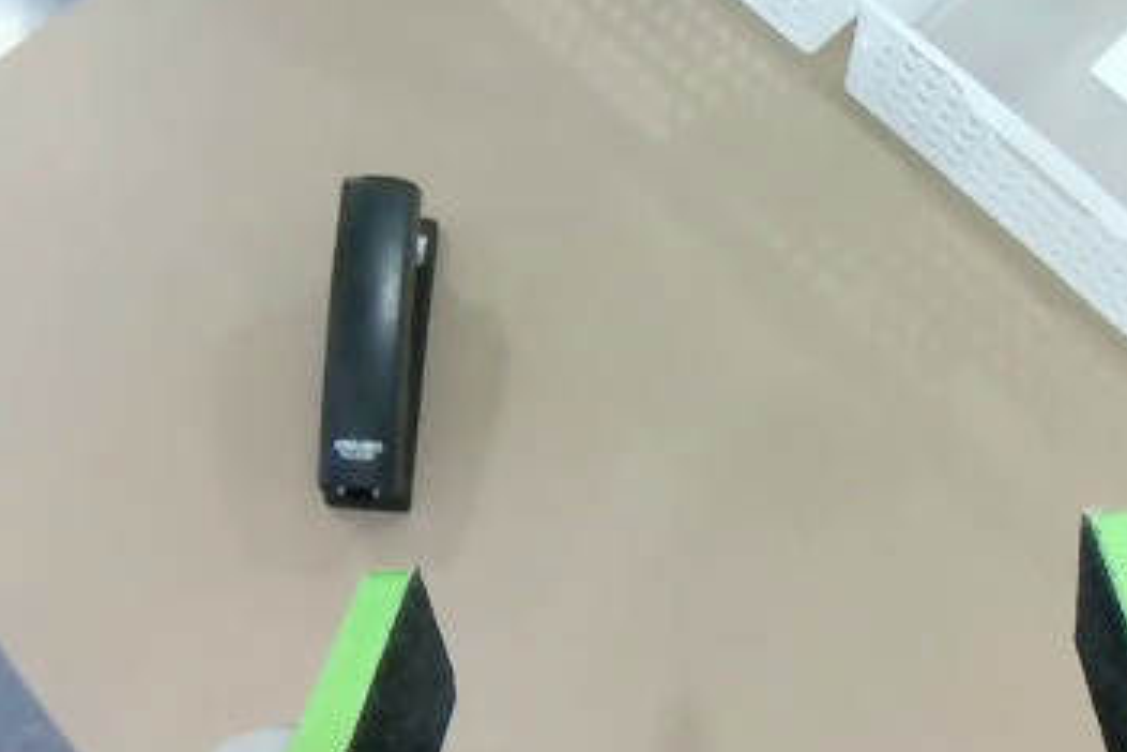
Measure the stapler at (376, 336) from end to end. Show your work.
True size ≈ 11.8 cm
Edge pixels: (359, 506), (393, 176)
Apparent size = √((393 − 359)² + (506 − 176)²) = 332 px
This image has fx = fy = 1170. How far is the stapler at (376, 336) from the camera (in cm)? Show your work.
Depth = focal length × true size / apparent size = 1170 × 11.8 / 332 = 41.6 cm
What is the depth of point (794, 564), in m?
0.427
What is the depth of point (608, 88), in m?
0.508
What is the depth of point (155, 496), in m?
0.411
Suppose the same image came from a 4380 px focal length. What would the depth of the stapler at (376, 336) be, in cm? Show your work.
Depth = focal length × true size / apparent size = 4380 × 11.8 / 332 = 155.7 cm
